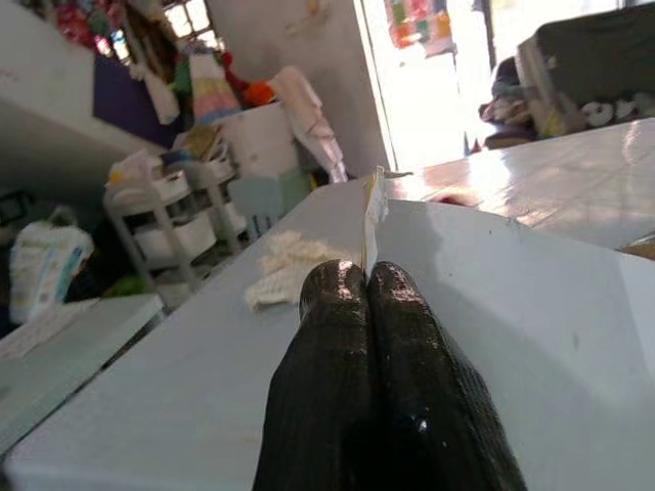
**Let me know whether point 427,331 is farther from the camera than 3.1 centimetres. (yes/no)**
Yes

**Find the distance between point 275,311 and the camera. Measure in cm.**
Approx. 40.3 centimetres

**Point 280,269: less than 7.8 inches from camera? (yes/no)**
No

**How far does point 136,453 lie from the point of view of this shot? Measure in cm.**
Approx. 26.4 centimetres

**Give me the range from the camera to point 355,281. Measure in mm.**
Approx. 83 millimetres

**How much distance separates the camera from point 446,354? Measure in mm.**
Approx. 64 millimetres

